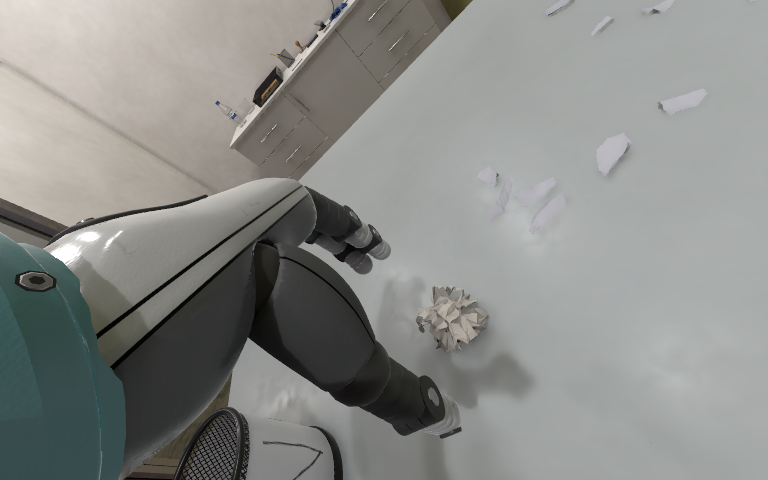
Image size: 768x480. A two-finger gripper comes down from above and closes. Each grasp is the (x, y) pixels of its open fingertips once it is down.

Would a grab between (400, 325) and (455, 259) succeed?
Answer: No

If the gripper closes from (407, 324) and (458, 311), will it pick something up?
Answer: No

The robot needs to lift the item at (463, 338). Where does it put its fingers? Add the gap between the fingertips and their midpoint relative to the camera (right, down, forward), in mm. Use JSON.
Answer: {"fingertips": [[422, 356], [487, 284]], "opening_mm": 84, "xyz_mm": [61, 70, 268]}

